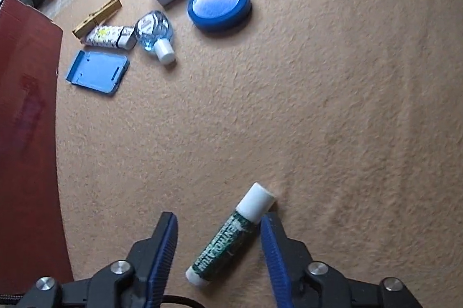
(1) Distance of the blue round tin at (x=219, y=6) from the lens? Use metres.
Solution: 0.17
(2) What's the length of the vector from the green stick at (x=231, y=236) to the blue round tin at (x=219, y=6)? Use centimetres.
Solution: 16
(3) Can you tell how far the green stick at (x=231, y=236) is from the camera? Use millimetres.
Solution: 138
